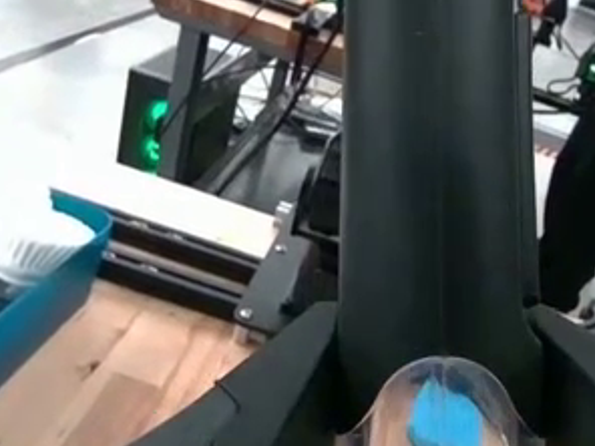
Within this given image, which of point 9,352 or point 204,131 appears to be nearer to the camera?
point 9,352

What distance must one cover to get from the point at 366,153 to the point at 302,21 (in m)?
1.52

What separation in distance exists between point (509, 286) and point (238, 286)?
0.50 metres

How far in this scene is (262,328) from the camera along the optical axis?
50.8 centimetres

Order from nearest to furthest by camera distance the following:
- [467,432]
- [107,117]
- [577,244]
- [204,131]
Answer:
[467,432] < [577,244] < [204,131] < [107,117]

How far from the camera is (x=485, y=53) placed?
0.263 ft

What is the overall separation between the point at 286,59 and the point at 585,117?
71.0cm

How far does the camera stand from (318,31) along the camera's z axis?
58.88 inches

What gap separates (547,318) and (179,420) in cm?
5.5

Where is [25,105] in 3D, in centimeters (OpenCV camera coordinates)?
(-102.4, -44.8, 262.4)

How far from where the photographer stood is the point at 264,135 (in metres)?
2.60

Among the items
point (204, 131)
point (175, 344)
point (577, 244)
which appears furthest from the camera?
point (204, 131)

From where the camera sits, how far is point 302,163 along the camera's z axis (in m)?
2.64

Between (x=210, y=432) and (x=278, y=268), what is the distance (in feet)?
1.65

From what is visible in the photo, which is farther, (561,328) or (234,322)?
(234,322)

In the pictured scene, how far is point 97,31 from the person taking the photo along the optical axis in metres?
3.56

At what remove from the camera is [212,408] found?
0.07 metres

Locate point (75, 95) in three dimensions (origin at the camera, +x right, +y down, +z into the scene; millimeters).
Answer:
(-906, -529, 2830)

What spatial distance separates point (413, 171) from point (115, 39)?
372.5 cm

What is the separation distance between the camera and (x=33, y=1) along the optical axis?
3.71 meters

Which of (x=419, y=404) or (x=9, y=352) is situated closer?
(x=419, y=404)

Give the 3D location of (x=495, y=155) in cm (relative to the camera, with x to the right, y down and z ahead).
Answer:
(2.5, -0.9, 8.1)

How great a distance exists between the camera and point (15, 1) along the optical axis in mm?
3668
